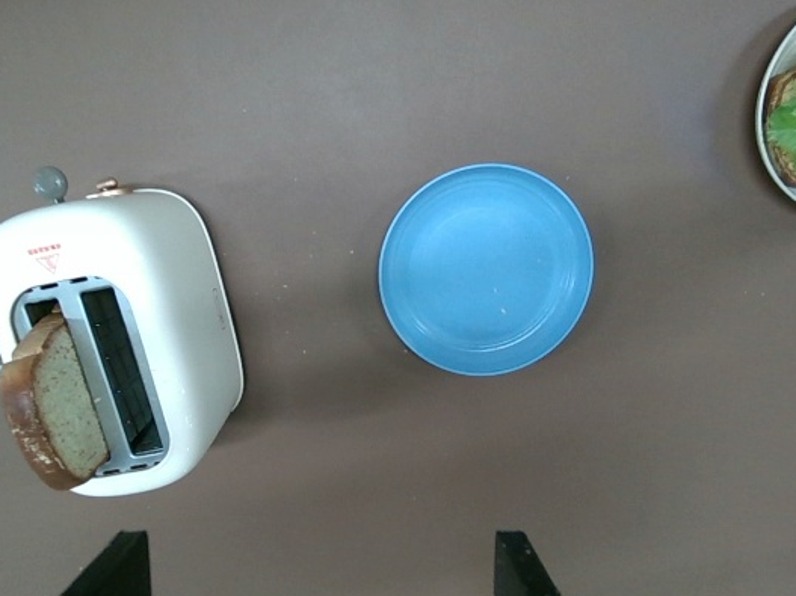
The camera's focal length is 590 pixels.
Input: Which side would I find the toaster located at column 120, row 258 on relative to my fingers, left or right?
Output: For the toaster located at column 120, row 258, it's left.
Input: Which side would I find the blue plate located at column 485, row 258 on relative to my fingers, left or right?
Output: For the blue plate located at column 485, row 258, it's right.
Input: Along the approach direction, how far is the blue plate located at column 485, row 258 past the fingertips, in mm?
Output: About 396 mm.
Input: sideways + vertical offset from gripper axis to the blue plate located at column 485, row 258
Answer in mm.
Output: You'd move 127 mm to the right and 87 mm up.
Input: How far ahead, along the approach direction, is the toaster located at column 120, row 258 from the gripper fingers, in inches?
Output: Roughly 9.6 in ahead of the tips.
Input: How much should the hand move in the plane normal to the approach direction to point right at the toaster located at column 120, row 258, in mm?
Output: The alignment correction needed for the toaster located at column 120, row 258 in the gripper frame is 156 mm to the left and 84 mm up.
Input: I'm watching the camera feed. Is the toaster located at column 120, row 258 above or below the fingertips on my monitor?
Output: In the frame, the toaster located at column 120, row 258 is above the fingertips.
